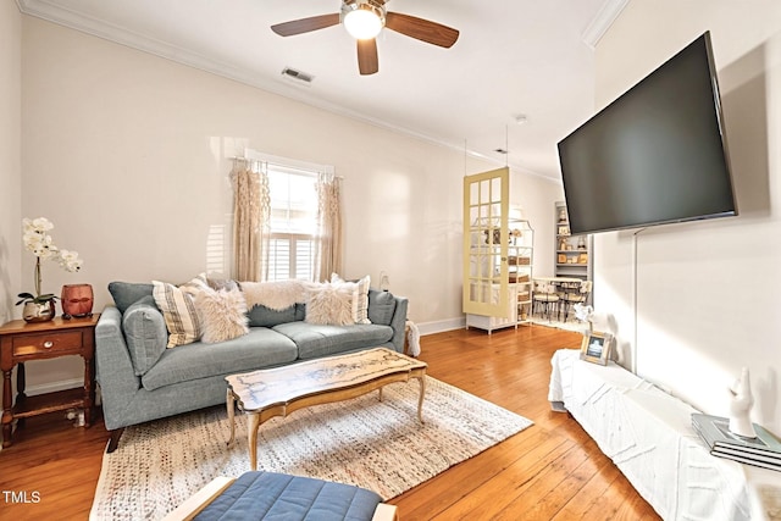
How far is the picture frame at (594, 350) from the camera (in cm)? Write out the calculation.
Endpoints: (597, 331), (597, 364)
Physical size ≈ 22.9 cm
Size in pixels = 364 - 331 = 33 px
Focal length ≈ 330 px
Distance from the camera = focal length × physical size / size in pixels = 330 × 22.9 / 33 = 229.0 cm
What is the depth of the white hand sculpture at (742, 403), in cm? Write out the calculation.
Endpoints: (743, 368), (748, 439)
Physical size ≈ 27.1 cm
Size in pixels = √((748 - 743)² + (439 - 368)²) = 71 px
Distance from the camera = focal length × physical size / size in pixels = 330 × 27.1 / 71 = 126.0 cm
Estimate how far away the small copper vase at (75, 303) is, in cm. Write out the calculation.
Endpoints: (77, 283), (77, 318)
Physical size ≈ 23.1 cm
Size in pixels = 318 - 283 = 35 px
Distance from the camera = focal length × physical size / size in pixels = 330 × 23.1 / 35 = 217.8 cm
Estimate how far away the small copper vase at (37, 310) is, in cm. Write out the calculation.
Endpoints: (22, 312), (55, 311)
Physical size ≈ 20.8 cm
Size in pixels = √((55 - 22)² + (312 - 311)²) = 33 px
Distance from the camera = focal length × physical size / size in pixels = 330 × 20.8 / 33 = 208.0 cm
